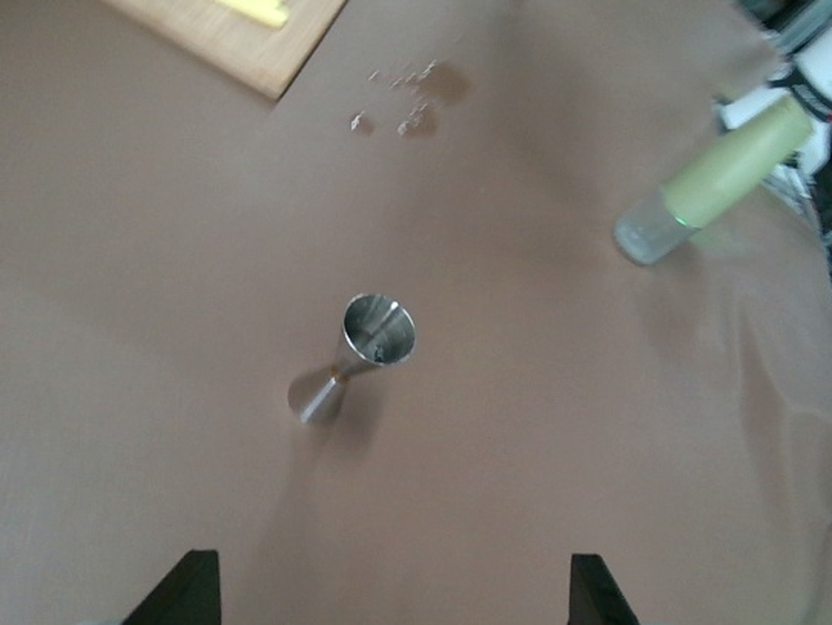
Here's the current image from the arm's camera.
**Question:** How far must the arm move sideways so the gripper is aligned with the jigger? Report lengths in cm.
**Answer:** left: 8.0cm

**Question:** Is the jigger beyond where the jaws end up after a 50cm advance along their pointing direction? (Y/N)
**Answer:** N

